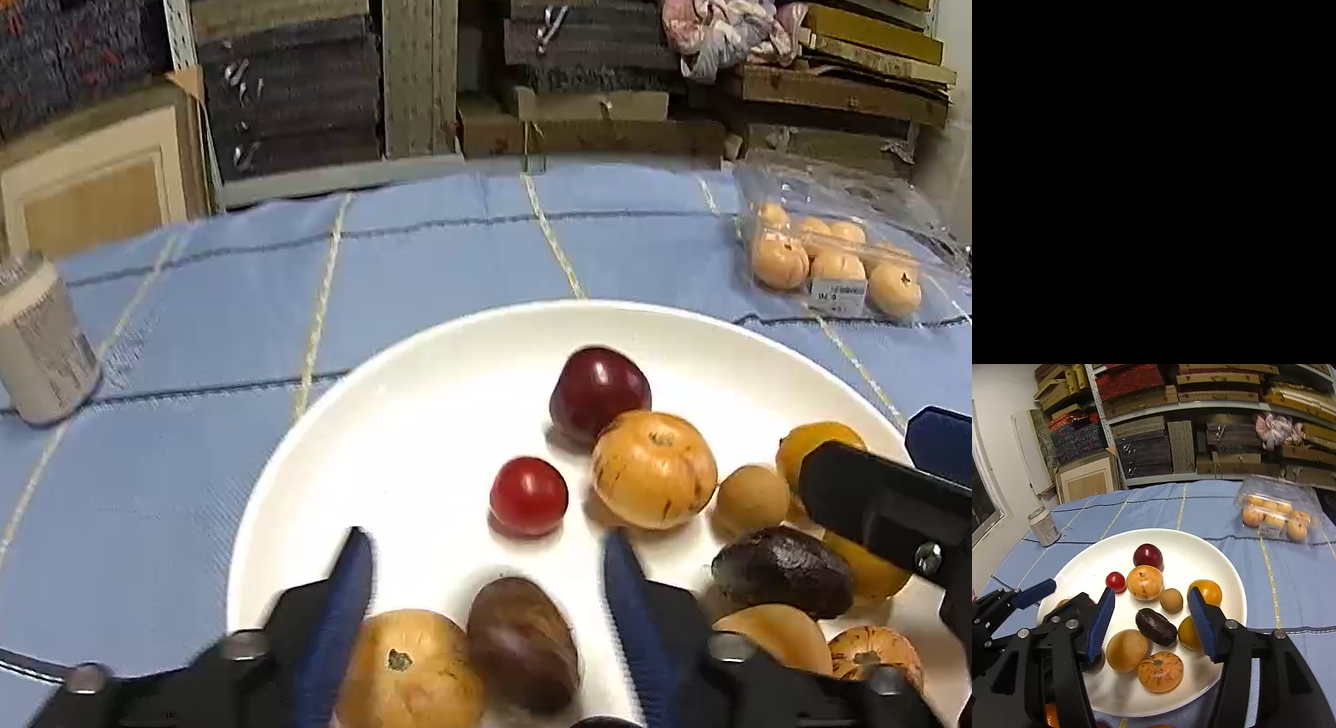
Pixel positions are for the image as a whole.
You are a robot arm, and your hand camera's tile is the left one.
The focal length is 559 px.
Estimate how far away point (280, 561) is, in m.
0.167
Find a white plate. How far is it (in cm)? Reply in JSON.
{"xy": [324, 507], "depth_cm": 19.1}
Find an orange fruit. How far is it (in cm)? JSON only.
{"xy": [412, 685], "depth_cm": 12.5}
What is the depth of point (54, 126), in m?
0.856
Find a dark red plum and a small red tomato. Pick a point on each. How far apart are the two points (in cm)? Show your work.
Dark red plum: pixel (599, 393), depth ≈ 20.8 cm
Small red tomato: pixel (529, 495), depth ≈ 18.7 cm
Offset across the image ≈ 4.4 cm
Depth offset = 20.8 - 18.7 = 2.1 cm
Distance = √(offset across the image² + depth offset²) = √(4.4² + 2.1²) = 4.9 cm
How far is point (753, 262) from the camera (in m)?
0.342
